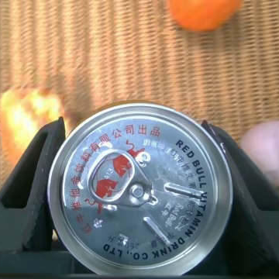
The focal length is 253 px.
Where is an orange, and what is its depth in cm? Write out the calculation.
Location: (202, 12)
Opposite edges: (171, 15), (231, 15)
Span in pixels = 231 − 171 = 60 px
True span ≈ 5.8 cm
Distance = focal length × true span / span in pixels = 253 × 5.8 / 60 = 24.5 cm
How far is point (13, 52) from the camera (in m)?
0.280
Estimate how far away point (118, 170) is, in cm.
9.2
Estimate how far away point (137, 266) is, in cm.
8.9
